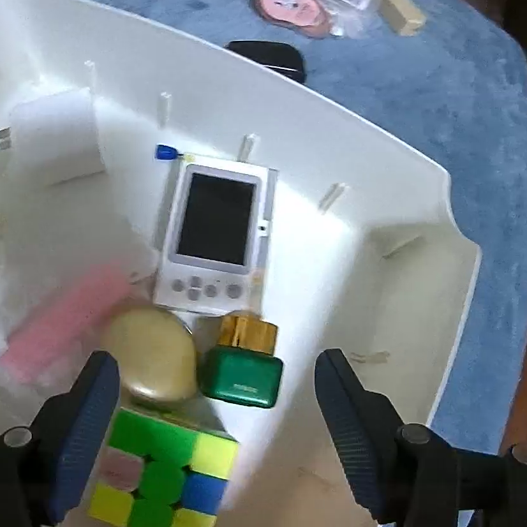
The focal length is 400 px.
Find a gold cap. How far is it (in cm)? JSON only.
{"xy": [242, 330], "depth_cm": 18.9}
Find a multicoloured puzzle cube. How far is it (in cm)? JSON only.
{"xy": [164, 471], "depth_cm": 14.7}
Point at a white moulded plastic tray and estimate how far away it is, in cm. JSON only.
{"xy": [373, 275], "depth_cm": 23.8}
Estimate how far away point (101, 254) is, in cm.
22.4
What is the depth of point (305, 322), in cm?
22.7
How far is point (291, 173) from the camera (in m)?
0.232
